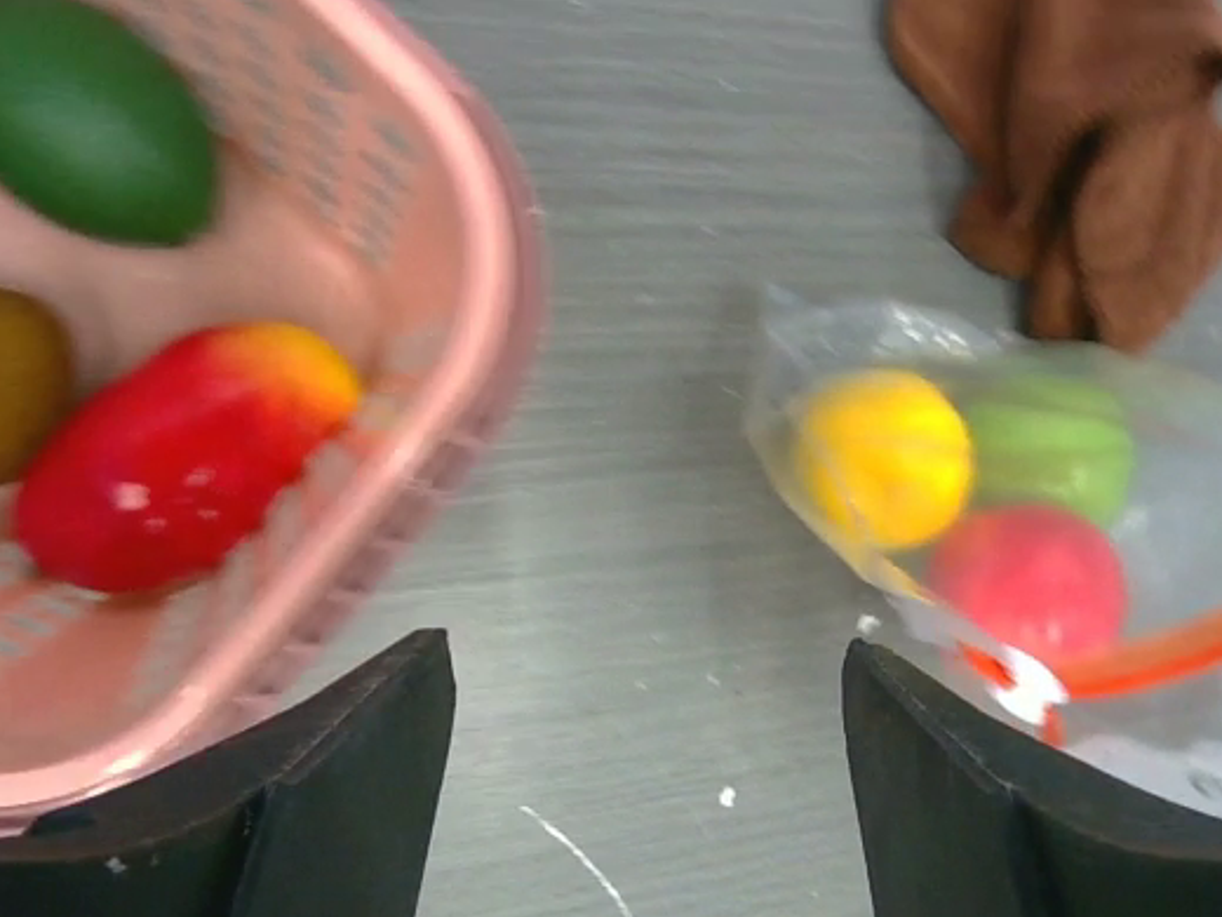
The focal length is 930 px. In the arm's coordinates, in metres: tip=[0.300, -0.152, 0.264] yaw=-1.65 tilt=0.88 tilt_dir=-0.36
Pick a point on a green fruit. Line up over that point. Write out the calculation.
Green fruit: at (71, 109)
Going straight down, the gripper lands at: (459, 558)
Offset right in the picture ≈ -0.121 m
Offset up in the picture ≈ 0.138 m
Picture right, in the arm's axes = (cos(yaw), sin(yaw)) = (cos(-1.65), sin(-1.65)) = (-0.079, -0.997)
Picture up, in the arm's axes = (-sin(yaw), cos(yaw)) = (0.997, -0.079)
Move = offset right × picture right + offset up × picture up = -0.121 × (-0.079, -0.997) + 0.138 × (0.997, -0.079) = (0.147, 0.110) m
Target = tip + move = (0.300, -0.152) + (0.147, 0.110) = (0.447, -0.042) m
Length of the move = √(0.147² + 0.110²) = 0.184 m
Lined up already (within 0.02 m)? 0.184 ≥ 0.02, so no
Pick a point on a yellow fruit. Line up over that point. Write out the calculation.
Yellow fruit: at (884, 443)
Going straight down, the gripper lands at: (459, 558)
Offset right in the picture ≈ 0.154 m
Offset up in the picture ≈ 0.048 m
Picture right, in the arm's axes = (cos(yaw), sin(yaw)) = (cos(-1.65), sin(-1.65)) = (-0.079, -0.997)
Picture up, in the arm's axes = (-sin(yaw), cos(yaw)) = (0.997, -0.079)
Move = offset right × picture right + offset up × picture up = 0.154 × (-0.079, -0.997) + 0.048 × (0.997, -0.079) = (0.036, -0.157) m
Target = tip + move = (0.300, -0.152) + (0.036, -0.157) = (0.336, -0.309) m
Length of the move = √(0.036² + (-0.157)²) = 0.161 m
Lined up already (within 0.02 m)? 0.161 ≥ 0.02, so no
